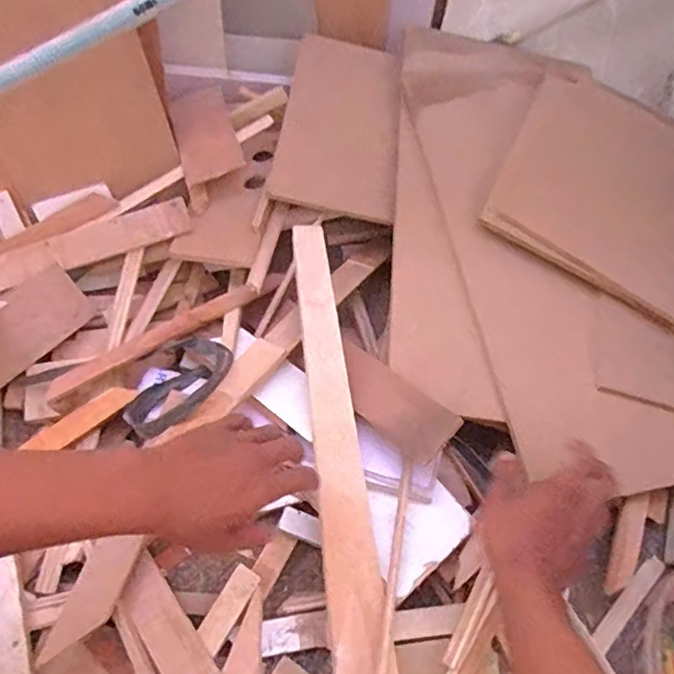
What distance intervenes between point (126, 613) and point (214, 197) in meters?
0.506

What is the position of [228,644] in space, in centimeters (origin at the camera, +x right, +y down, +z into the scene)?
(-10.7, 30.5, 55.0)

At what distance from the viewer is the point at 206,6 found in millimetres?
772

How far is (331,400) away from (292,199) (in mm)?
284

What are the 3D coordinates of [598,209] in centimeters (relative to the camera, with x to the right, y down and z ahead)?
(36.0, -17.6, 76.5)

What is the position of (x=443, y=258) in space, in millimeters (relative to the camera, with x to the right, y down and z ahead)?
(130, -96, 680)

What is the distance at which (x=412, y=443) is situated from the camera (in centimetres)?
55.1

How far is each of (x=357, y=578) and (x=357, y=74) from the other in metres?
0.675

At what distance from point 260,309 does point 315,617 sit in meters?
0.375

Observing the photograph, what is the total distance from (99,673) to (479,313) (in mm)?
553

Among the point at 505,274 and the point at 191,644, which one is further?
the point at 505,274

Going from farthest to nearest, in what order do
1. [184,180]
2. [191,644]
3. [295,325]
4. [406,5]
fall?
[406,5] > [184,180] > [295,325] > [191,644]

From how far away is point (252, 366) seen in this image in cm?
62.1

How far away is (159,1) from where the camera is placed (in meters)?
0.488

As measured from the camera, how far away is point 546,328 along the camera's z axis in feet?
2.196

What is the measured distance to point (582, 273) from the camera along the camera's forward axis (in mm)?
704

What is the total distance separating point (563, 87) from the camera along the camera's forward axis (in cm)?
82.3

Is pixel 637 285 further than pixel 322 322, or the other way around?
pixel 637 285

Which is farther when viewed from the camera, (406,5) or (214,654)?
(406,5)

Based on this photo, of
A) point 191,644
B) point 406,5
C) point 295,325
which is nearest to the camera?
point 191,644

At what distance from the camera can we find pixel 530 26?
918mm

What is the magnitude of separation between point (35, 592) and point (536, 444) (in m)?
0.545

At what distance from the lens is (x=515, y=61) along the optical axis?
86.8cm
